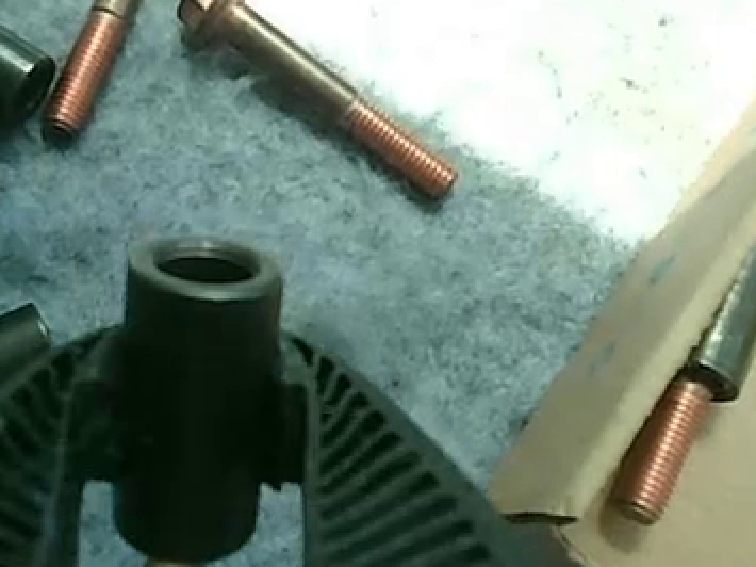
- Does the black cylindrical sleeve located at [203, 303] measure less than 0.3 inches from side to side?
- No.
